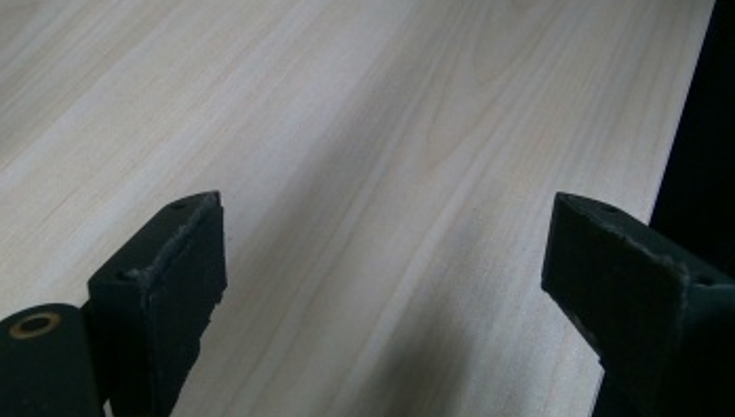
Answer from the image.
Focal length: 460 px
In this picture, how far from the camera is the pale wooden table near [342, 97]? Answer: That's 16.2 cm.
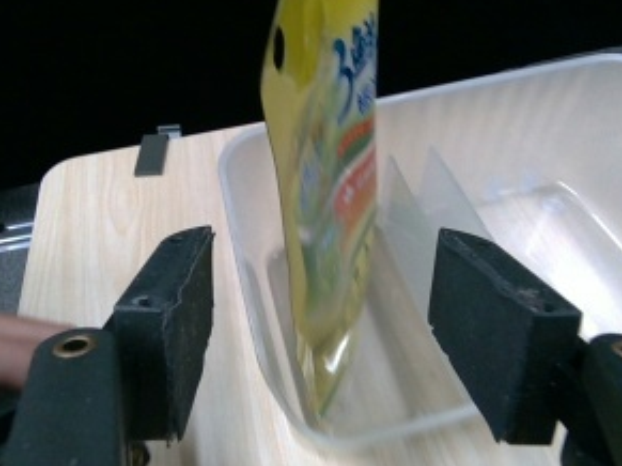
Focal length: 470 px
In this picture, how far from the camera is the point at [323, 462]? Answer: That's 22.5 cm.
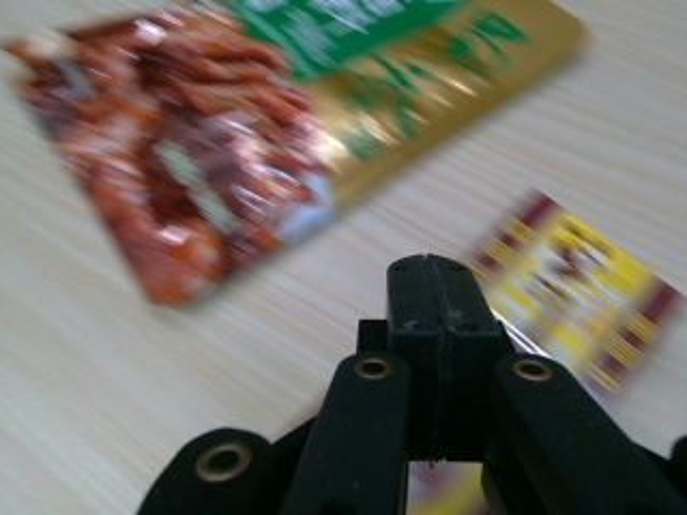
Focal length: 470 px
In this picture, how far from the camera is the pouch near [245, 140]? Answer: That's 19.5 cm.
